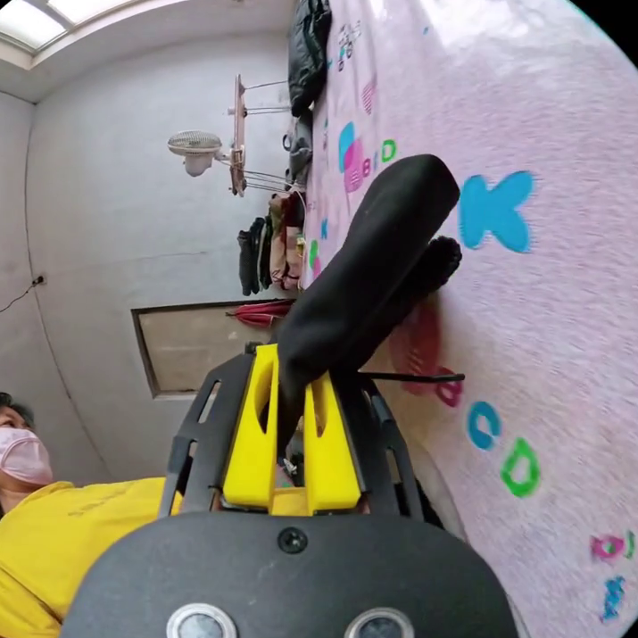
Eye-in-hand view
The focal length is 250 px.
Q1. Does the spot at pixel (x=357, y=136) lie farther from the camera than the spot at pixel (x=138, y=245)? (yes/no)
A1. no

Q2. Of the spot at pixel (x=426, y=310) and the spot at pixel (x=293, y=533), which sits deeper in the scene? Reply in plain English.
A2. It would be the spot at pixel (x=426, y=310).

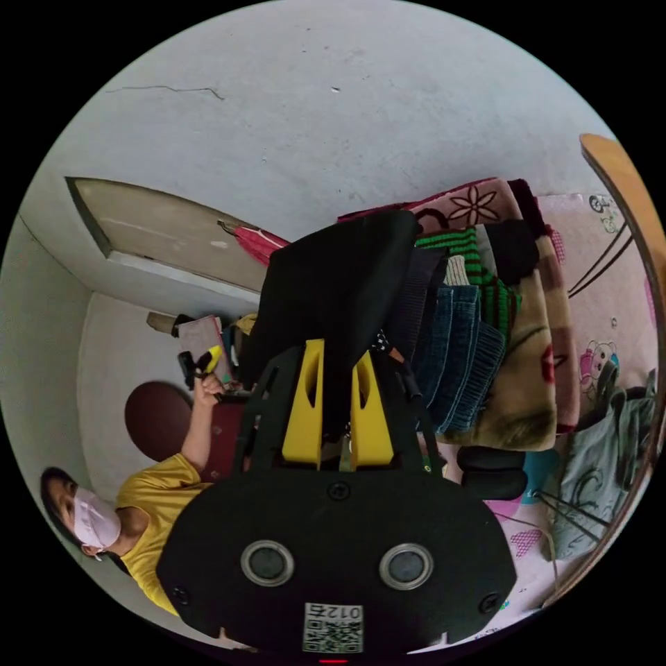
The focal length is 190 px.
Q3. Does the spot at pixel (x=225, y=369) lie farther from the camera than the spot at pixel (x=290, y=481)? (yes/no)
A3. yes

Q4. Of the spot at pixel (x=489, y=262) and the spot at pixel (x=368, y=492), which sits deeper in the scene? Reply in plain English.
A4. It would be the spot at pixel (x=489, y=262).

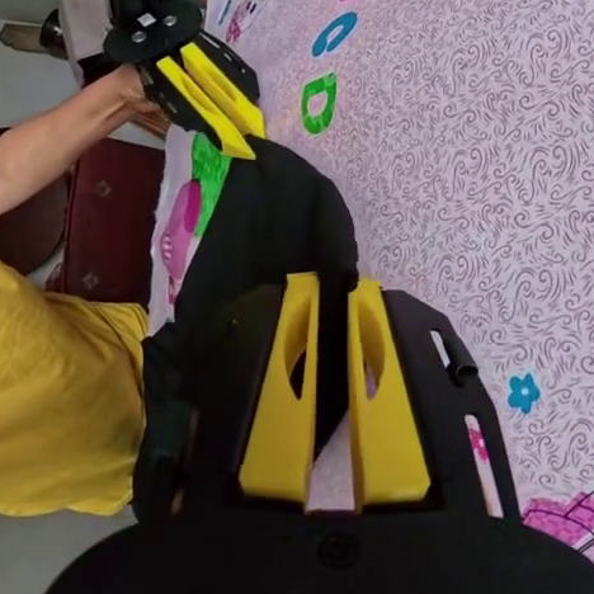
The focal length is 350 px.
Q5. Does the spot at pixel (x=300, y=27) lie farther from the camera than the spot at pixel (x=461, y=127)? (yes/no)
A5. yes

